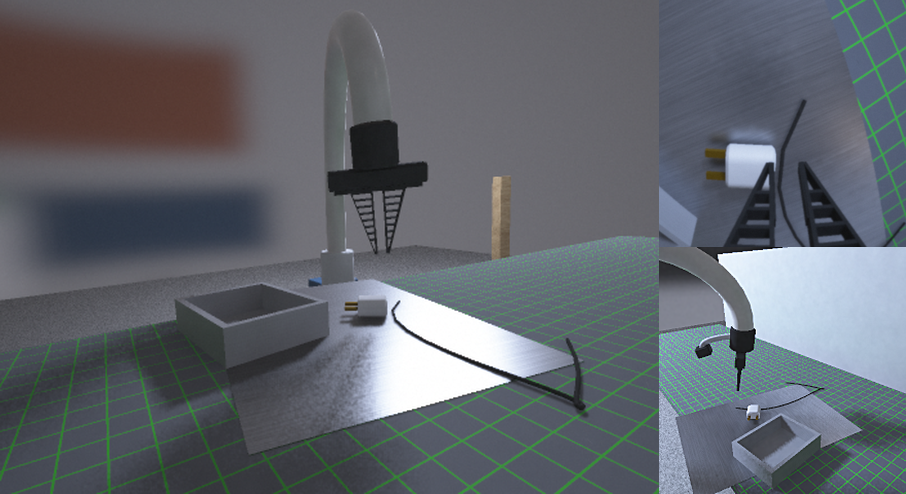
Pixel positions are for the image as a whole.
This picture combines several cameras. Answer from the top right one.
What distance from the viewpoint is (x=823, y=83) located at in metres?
0.195

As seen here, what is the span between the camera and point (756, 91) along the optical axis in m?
0.190

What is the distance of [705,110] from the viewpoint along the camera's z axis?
190 mm

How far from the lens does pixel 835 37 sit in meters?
0.182

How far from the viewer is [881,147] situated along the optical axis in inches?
8.94

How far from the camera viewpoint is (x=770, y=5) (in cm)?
16.7

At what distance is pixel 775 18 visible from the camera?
0.561 feet
